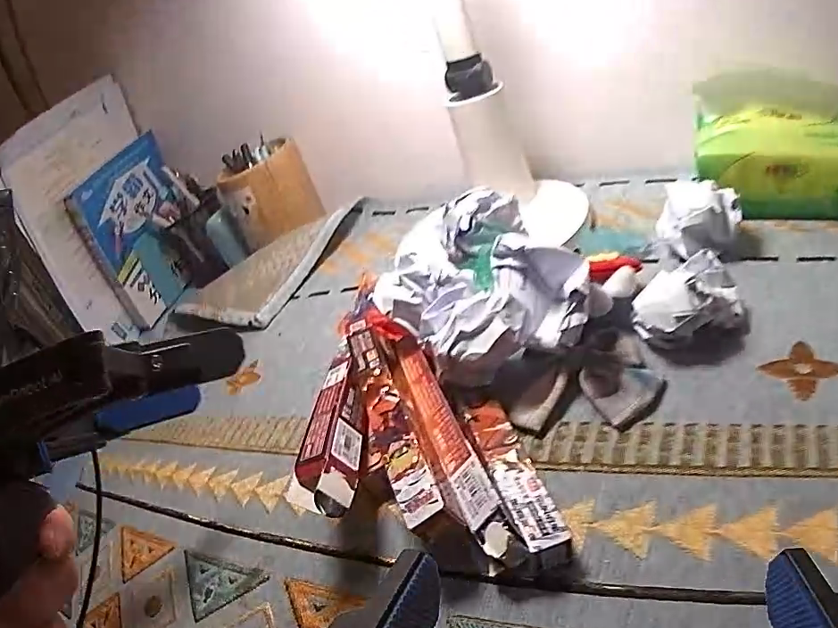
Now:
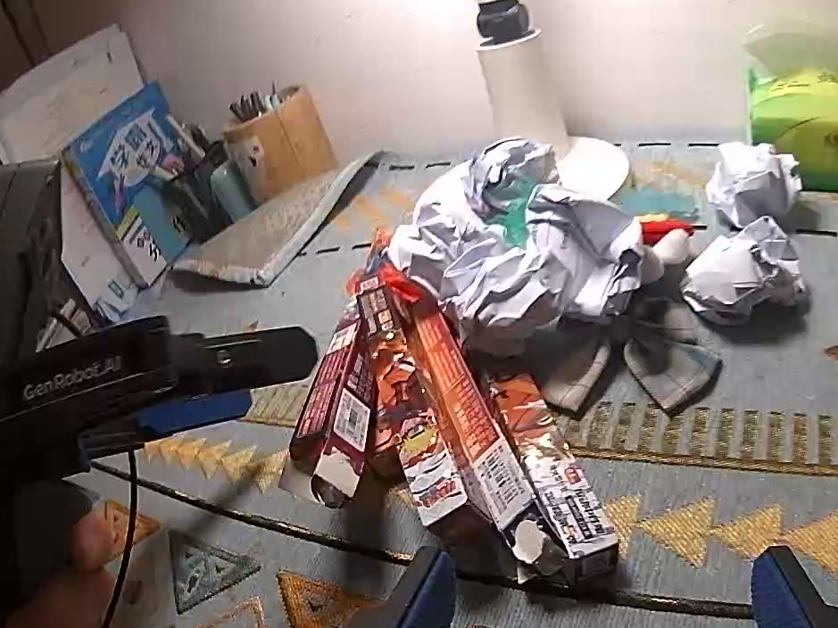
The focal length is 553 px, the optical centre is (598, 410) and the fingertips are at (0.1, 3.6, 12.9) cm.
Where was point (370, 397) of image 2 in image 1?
[362, 425]
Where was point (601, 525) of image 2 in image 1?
[557, 525]
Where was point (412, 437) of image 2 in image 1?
[398, 457]
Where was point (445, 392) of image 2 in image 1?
[426, 418]
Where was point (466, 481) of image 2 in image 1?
[443, 492]
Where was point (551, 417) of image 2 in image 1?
[517, 437]
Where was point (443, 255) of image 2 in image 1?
[420, 299]
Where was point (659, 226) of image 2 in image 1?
[609, 264]
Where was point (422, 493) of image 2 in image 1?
[407, 502]
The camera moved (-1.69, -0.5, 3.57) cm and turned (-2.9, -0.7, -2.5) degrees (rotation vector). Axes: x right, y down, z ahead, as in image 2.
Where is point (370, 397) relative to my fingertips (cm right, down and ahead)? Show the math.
Same point in image 1: (362, 425)
Lens distortion: too large to triangulate
Estimated depth ~ 22.6 cm
Right of the camera ~ -9.9 cm
Down from the camera ~ -0.6 cm
From the fingertips = (right, down, depth) - fingertips = (-9.9, -0.6, 22.6) - (0.1, 3.6, 12.9) = (-10.0, -4.2, 9.7) cm
Between the fingers? no
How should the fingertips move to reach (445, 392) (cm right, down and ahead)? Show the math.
Same point in image 1: (426, 418)
Lens distortion: too large to triangulate
Estimated depth ~ 23.3 cm
Right of the camera ~ -6.6 cm
Down from the camera ~ -0.8 cm
From the fingertips = (right, down, depth) - fingertips = (-6.6, -0.8, 23.3) - (0.1, 3.6, 12.9) = (-6.7, -4.4, 10.4) cm
Between the fingers? no
